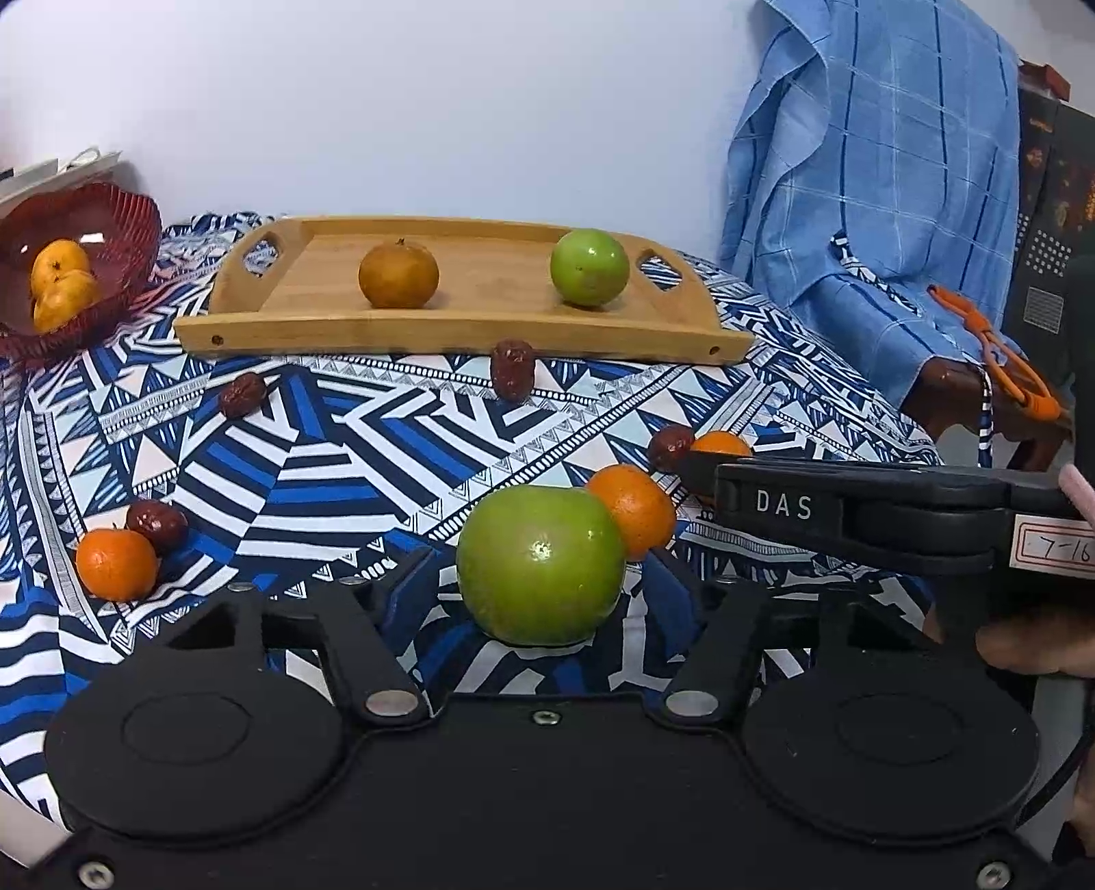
Which side of the blue checked cloth at [880, 124] do I nudge, left or right, so it ends up closer to the middle of the image?
Right.
If two balls were rolled at equal speed straight from the camera, one to the green apple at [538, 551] and one to the brown round fruit at [397, 273], which object would be hit first, the brown round fruit at [397, 273] or the green apple?
The green apple.
If you set aside whichever of the brown round fruit at [397, 273] and the green apple is farther from the camera, is the green apple what remains?
Yes.
If this photo were rotated 180 degrees, which would then sit nearer the top edge, the brown round fruit at [397, 273] or the green apple?
The green apple.
